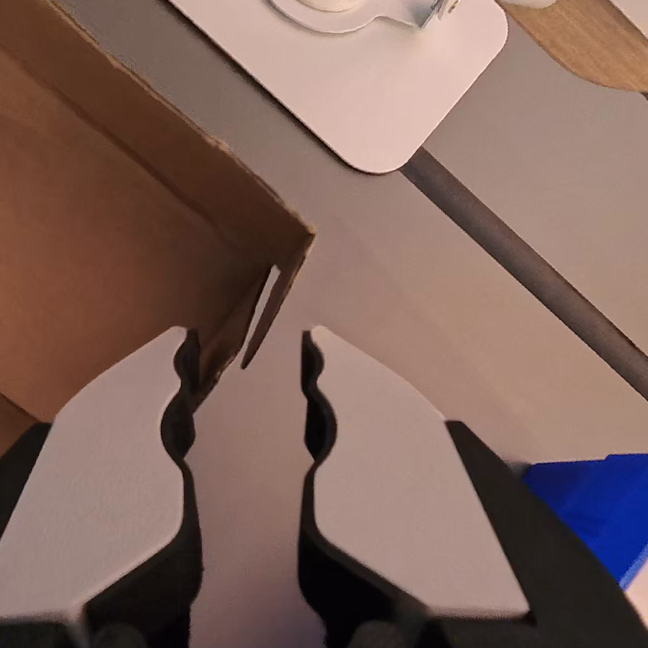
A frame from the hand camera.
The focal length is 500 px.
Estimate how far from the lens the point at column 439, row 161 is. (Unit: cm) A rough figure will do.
The depth is 33 cm.

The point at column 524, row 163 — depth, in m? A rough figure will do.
It's about 0.35 m away.

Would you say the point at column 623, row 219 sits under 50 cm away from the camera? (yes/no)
Yes.

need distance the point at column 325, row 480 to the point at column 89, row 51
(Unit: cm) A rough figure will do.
About 10 cm apart.

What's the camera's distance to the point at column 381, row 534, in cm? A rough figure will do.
The depth is 7 cm.

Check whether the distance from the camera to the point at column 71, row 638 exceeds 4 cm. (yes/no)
Yes.

